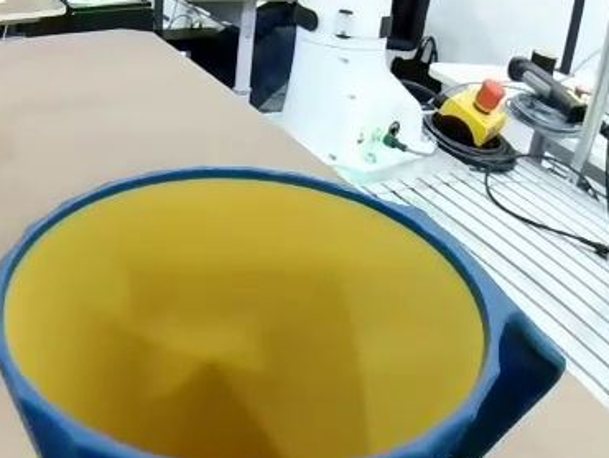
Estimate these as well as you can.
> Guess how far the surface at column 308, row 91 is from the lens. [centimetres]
70.1 cm
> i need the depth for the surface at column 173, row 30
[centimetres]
252.9 cm
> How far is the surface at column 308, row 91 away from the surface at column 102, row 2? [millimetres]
1052 mm
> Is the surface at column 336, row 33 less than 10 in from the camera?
no
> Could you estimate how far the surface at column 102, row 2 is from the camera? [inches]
58.2 in
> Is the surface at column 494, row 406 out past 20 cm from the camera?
no
